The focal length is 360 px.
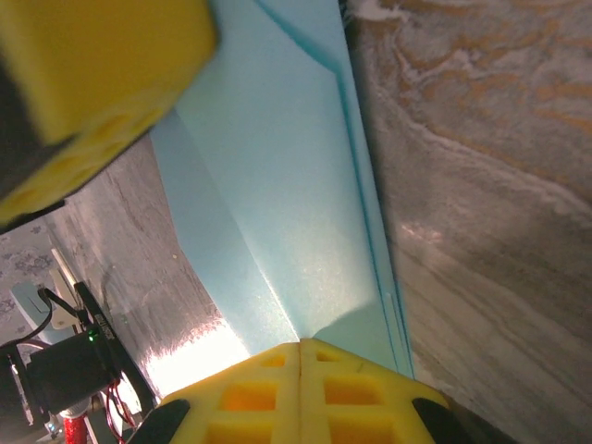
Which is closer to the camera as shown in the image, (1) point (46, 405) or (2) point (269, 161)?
(2) point (269, 161)

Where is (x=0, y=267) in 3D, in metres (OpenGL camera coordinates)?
(-0.457, -0.070, -0.550)

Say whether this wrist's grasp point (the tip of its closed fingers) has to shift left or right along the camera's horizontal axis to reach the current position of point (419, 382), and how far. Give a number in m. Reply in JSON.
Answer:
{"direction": "right", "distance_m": 0.022}

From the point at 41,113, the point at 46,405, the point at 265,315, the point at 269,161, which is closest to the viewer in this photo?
the point at 41,113

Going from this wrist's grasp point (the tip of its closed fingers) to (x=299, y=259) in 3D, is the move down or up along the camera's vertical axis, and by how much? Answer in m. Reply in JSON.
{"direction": "up", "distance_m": 0.027}

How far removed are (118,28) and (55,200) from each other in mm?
57

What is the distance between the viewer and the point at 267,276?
98 mm

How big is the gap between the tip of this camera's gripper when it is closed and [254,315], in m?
0.024

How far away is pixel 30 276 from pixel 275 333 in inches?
25.36

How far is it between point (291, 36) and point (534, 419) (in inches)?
2.90

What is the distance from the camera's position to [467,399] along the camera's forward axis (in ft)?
0.202

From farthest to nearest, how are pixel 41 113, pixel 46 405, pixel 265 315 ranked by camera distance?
pixel 46 405
pixel 265 315
pixel 41 113

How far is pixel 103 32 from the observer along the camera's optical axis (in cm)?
6.0

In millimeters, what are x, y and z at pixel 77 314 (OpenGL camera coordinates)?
(-253, -106, -412)

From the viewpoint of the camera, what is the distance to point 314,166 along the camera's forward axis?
0.070m

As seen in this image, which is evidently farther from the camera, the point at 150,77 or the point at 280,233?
the point at 280,233

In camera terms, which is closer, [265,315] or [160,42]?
[160,42]

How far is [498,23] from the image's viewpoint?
4.2 centimetres

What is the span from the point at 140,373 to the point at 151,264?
0.179 metres

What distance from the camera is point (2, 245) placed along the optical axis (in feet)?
1.780

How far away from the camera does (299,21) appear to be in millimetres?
63

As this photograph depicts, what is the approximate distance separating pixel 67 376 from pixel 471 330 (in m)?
0.383

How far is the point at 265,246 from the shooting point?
94mm

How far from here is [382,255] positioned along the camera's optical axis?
66mm

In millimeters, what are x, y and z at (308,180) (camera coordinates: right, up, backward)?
(2, 8, -73)

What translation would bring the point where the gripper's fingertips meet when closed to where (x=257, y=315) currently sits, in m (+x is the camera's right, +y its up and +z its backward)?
(-0.013, 0.007, -0.017)

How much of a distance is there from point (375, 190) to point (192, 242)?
85mm
